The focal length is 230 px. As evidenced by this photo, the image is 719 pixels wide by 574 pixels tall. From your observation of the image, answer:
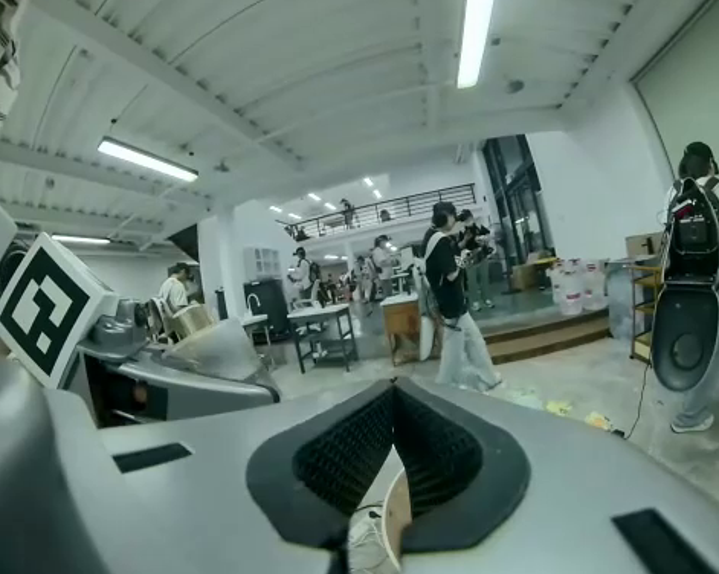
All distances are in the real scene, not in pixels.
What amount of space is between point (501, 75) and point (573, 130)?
4.570 ft

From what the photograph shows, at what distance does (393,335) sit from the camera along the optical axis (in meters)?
2.571

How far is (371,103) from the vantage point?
1.961 metres

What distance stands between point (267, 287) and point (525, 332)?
3598 millimetres

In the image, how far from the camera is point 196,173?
7.272 feet

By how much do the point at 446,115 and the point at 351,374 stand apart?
10.812ft

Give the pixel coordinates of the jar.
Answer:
[216,342]

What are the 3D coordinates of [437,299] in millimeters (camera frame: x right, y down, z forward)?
(540, 97, 1548)

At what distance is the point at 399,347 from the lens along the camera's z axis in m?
2.714

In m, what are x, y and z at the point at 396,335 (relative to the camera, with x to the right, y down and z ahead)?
(0.417, 0.564, 2.642)

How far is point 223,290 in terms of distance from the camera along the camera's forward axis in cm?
373.2

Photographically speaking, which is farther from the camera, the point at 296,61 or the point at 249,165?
the point at 249,165

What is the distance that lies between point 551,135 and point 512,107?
101.6 cm

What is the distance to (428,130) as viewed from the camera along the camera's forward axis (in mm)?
2426

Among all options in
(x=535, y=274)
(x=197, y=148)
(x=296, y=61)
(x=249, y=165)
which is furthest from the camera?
(x=535, y=274)

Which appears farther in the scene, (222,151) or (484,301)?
(484,301)

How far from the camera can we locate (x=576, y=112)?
1.616m

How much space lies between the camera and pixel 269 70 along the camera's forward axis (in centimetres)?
138.7
